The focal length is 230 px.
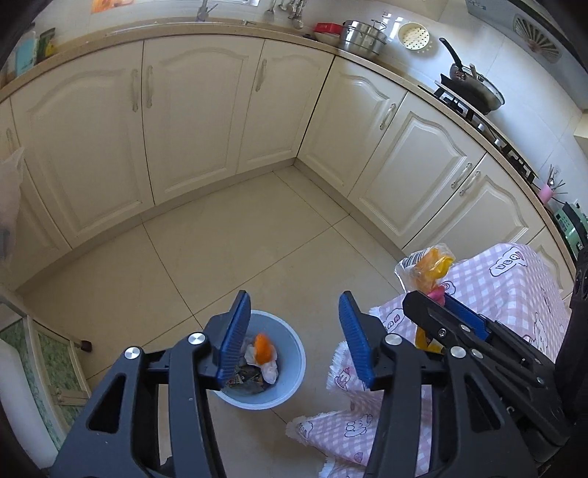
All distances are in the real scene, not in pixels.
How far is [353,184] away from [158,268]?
99.3 cm

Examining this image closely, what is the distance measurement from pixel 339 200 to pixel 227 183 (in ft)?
2.014

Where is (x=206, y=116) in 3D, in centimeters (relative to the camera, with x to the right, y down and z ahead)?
(-31.8, -44.7, 69.2)

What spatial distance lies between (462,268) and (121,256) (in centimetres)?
107.7

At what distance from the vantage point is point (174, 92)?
0.524 meters

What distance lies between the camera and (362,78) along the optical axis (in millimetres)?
804

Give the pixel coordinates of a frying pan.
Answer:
[474, 86]

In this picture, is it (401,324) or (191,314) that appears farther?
(191,314)

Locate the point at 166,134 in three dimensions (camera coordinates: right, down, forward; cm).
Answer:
(-43.8, -36.0, 63.2)

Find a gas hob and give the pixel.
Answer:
(488, 124)

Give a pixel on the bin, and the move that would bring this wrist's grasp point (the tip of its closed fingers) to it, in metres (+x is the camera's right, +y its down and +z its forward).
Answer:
(290, 382), offset (-0.010, 0.315, 0.345)

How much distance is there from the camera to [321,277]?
95.2cm

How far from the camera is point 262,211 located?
1075 millimetres

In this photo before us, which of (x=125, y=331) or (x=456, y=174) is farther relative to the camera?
(x=456, y=174)

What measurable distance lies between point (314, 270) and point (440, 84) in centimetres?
104.9

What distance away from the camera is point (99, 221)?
0.629 metres

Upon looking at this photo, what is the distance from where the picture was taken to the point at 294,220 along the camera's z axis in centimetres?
110.4

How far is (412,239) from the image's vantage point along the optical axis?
1016 mm

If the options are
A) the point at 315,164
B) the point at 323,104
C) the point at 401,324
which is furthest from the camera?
the point at 315,164

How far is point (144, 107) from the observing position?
0.491 meters
